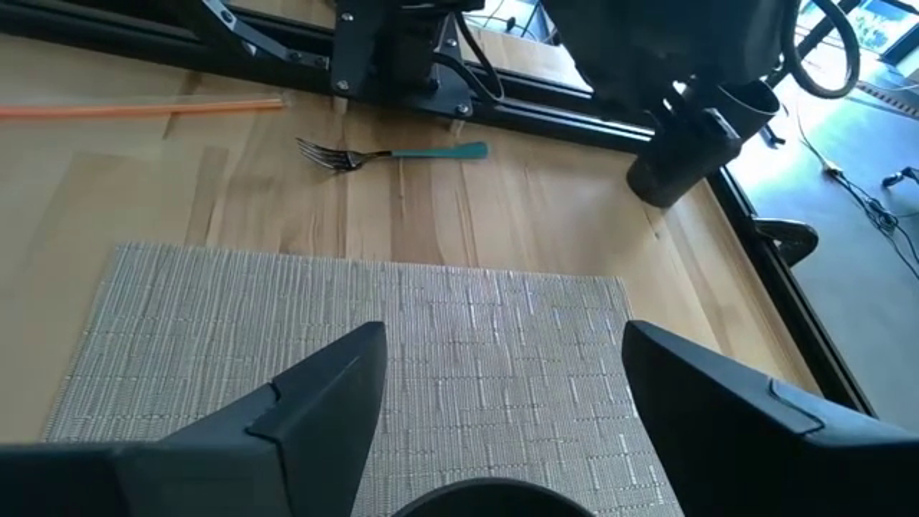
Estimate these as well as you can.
**Question:** Robot, how far forward along the tool axis is the fork at (388, 152) from your fingertips?
a. 306 mm b. 189 mm
**Answer:** a.

**Question:** How far ahead of your fingertips is the orange stick at (144, 111), counting only the way the gripper faces?
a. 929 mm b. 492 mm c. 261 mm
**Answer:** c.

**Question:** Relative to the hand, does the fork at (388, 152) fall on the left or right?
a. left b. right
**Answer:** a.

**Question:** Relative to where the hand is now, is the orange stick at (144, 111) left or right?
a. left b. right
**Answer:** a.

